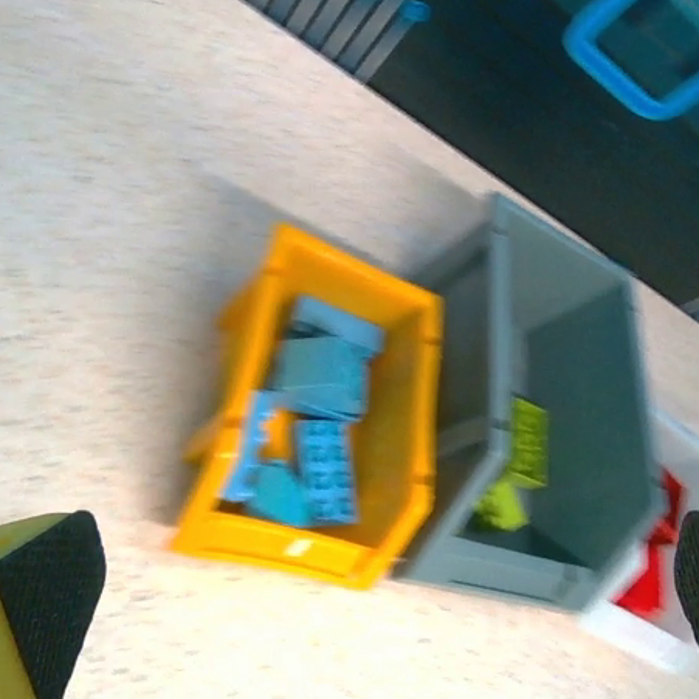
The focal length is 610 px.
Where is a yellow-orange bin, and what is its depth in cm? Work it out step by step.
Location: (392, 444)
Opposite edges: (290, 571), (354, 257)
Size in pixels = sqrt((354 - 290)**2 + (571 - 257)**2) = 320 px
Actual size ~ 18.2 cm
Distance from the camera = focal length * actual size / size in pixels = 610 * 18.2 / 320 = 34.7 cm
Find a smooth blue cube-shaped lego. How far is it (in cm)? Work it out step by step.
Location: (259, 428)
Opposite edges: (235, 501), (268, 392)
Size in pixels = sqrt((268 - 235)**2 + (501 - 392)**2) = 114 px
Actual size ~ 6.4 cm
Distance from the camera = focal length * actual size / size in pixels = 610 * 6.4 / 114 = 34.2 cm
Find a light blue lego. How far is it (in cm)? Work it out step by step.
Location: (321, 439)
Opposite edges: (319, 421), (333, 522)
Size in pixels = sqrt((333 - 319)**2 + (522 - 421)**2) = 102 px
Actual size ~ 6.1 cm
Distance from the camera = focal length * actual size / size in pixels = 610 * 6.1 / 102 = 36.5 cm
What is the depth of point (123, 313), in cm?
35.5
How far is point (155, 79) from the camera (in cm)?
43.3
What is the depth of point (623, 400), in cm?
44.2
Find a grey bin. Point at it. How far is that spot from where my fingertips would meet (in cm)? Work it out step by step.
Where the fingertips would meet: pixel (389, 547), depth ~ 9.3 cm
Grey bin: pixel (538, 307), depth ~ 51.9 cm
Forward = object depth - fingertip depth = 51.9 - 9.3 = 42.6 cm
Right of the fingertips ~ 13.4 cm
Down from the fingertips ~ -5.0 cm
Straight-line distance = sqrt(forward**2 + right**2 + down**2) = sqrt(42.6**2 + 13.4**2 + (-5.0)**2) = 44.9 cm
